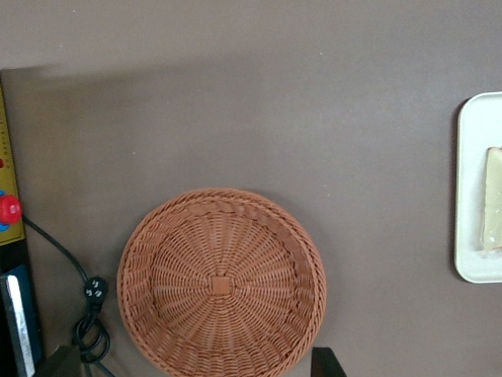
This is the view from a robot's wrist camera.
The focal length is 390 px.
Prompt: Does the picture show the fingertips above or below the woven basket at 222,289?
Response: below

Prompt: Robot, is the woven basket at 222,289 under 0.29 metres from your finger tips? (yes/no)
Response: no

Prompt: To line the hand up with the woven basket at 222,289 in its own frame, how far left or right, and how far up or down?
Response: right 0.005 metres and down 0.110 metres

